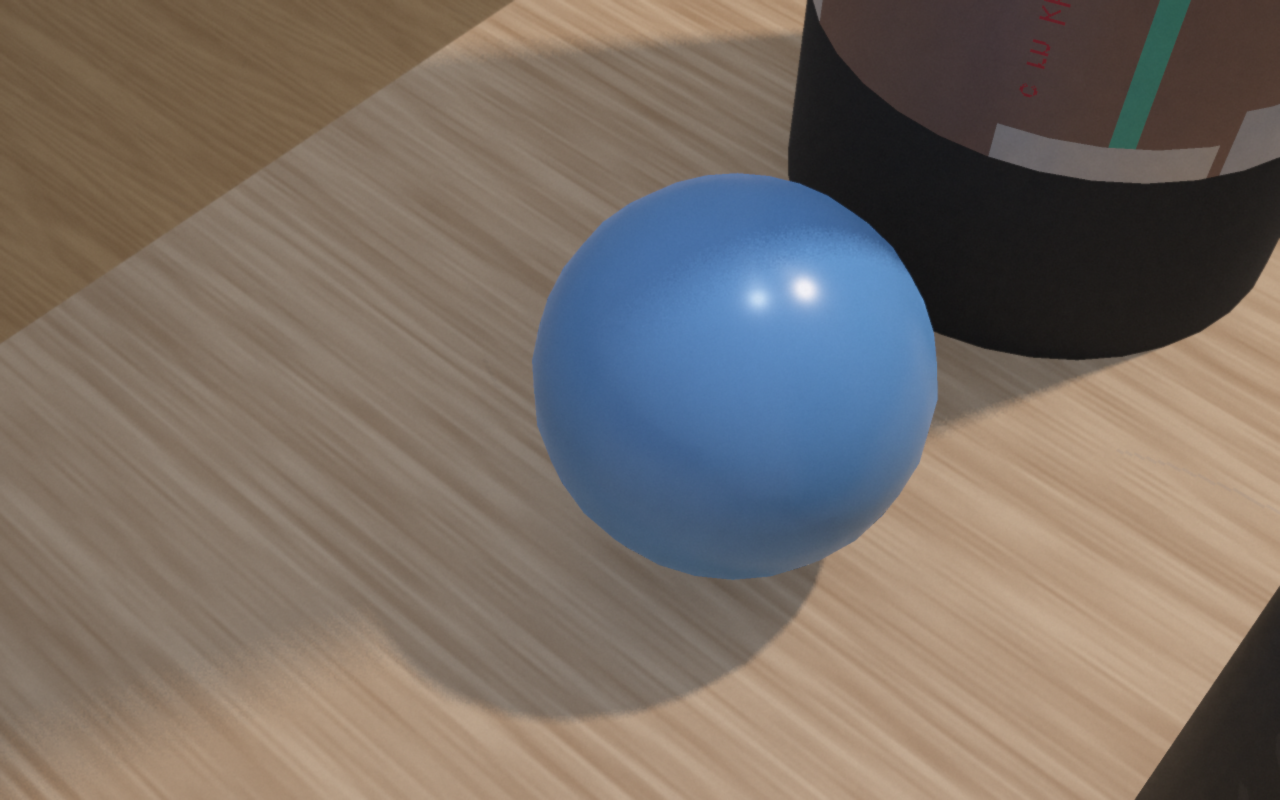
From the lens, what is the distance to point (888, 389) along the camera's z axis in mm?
187

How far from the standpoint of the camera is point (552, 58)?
0.293m

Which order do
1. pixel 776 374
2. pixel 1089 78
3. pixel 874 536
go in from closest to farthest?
pixel 776 374 < pixel 1089 78 < pixel 874 536

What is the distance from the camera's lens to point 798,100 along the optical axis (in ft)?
0.849

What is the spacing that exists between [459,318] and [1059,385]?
99 mm

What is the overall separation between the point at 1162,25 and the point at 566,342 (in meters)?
0.087

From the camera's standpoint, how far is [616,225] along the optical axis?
0.646ft

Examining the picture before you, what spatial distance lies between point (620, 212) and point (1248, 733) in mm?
104

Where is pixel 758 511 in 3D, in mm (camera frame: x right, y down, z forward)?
(15, 14, 187)

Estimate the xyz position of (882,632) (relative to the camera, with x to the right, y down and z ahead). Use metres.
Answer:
(0.035, 0.033, 0.216)

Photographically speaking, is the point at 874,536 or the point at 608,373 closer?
the point at 608,373

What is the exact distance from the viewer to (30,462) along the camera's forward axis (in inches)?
9.11

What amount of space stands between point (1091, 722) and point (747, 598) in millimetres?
50

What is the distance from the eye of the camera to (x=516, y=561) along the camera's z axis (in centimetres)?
22.2

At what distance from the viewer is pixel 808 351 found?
182 mm

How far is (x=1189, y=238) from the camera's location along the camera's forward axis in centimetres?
22.8

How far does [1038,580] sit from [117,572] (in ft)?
0.443

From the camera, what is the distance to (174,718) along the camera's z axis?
0.674ft

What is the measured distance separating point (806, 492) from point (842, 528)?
0.011 meters

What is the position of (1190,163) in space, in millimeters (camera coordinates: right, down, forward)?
(78, -34, 214)

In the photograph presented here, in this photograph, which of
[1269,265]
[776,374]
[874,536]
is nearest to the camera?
[776,374]

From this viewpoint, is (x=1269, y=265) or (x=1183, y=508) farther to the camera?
(x=1269, y=265)

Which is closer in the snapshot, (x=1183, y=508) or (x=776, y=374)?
(x=776, y=374)
